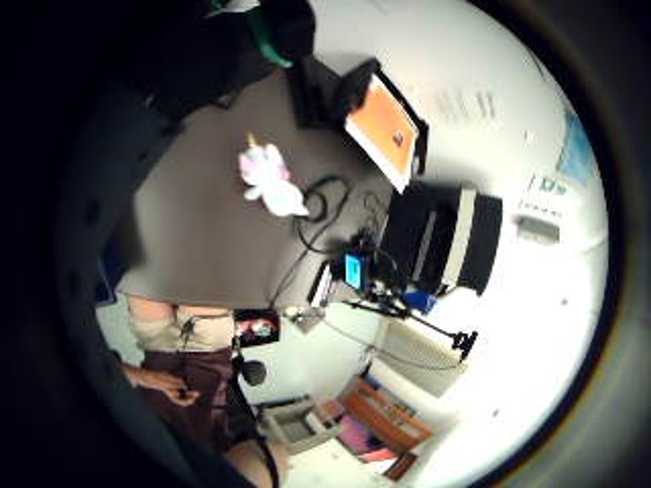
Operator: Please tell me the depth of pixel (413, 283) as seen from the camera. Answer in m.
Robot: 0.815 metres
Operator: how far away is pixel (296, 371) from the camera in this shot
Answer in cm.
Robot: 133.2 centimetres
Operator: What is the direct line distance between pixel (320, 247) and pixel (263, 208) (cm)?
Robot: 19.2 centimetres
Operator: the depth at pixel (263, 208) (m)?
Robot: 0.324 metres
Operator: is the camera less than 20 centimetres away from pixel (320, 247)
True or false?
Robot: False
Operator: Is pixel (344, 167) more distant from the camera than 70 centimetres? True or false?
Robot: False
